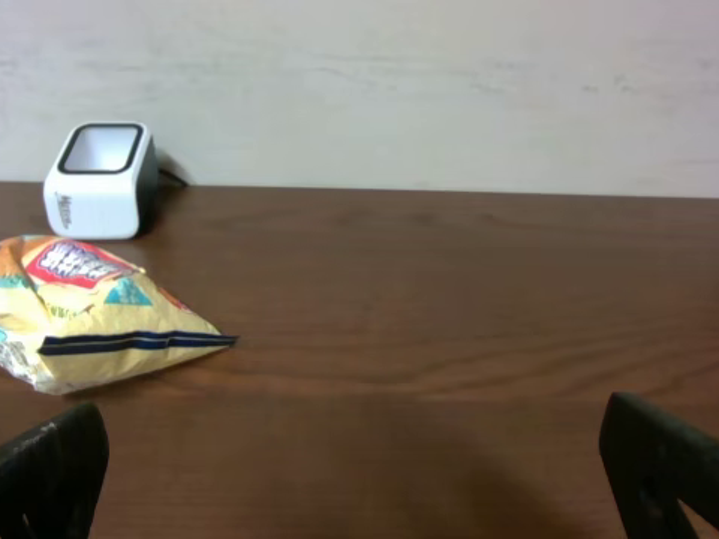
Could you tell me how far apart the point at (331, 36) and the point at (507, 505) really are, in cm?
47.2

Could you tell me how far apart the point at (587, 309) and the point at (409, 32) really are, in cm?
33.7

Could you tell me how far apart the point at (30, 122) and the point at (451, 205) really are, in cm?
51.3

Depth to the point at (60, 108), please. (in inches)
21.9

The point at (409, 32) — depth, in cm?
52.1

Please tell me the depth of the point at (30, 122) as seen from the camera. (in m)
0.563

